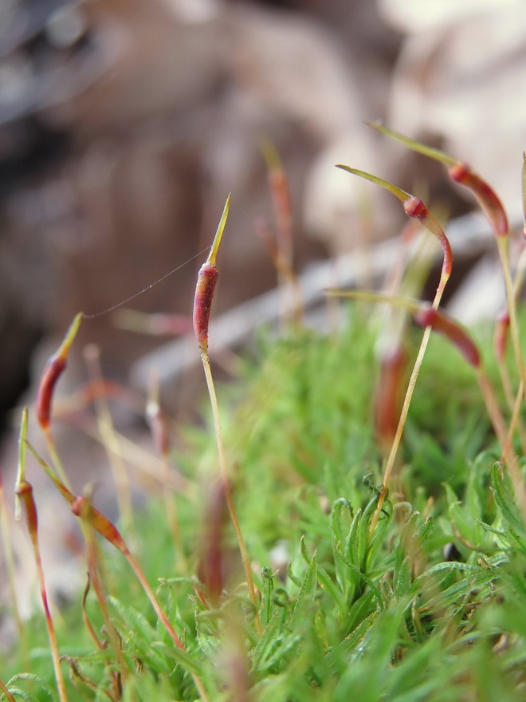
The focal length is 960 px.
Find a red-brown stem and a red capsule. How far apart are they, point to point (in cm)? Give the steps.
Red-brown stem: at (202, 342), depth ≈ 3.1 cm
Red capsule: at (208, 285), depth ≈ 3.0 cm
Gap in the image plane ≈ 0.2 cm
Depth gap = 3.1 - 3.0 = 0.1 cm
Total distance = √(gap in the image plane² + depth gap²) = √(0.2² + 0.1²) = 0.2 cm
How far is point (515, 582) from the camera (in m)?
0.032
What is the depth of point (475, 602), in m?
0.034
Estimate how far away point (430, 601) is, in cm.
3.4
